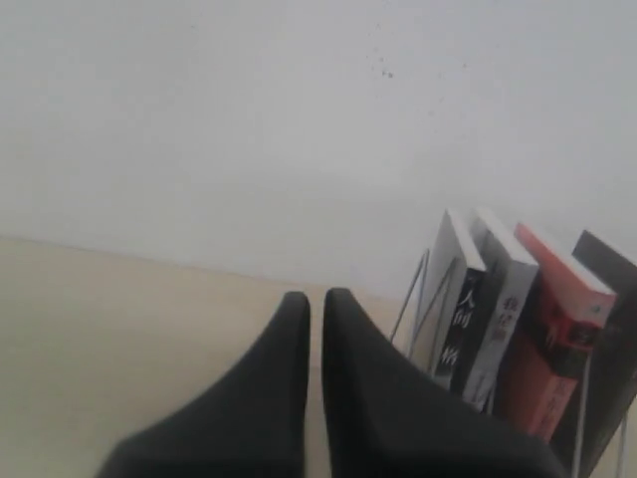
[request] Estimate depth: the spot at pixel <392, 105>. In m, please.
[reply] Approximately 0.623 m.
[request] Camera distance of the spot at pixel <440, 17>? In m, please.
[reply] Approximately 0.587 m.
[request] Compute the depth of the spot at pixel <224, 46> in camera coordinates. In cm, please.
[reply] 60.9 cm or so.
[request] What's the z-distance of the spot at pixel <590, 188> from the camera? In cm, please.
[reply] 64.7 cm.
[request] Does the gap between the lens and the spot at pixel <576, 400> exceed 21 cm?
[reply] yes
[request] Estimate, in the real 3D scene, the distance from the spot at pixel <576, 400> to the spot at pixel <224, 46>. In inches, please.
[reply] I'd say 20.6 in.
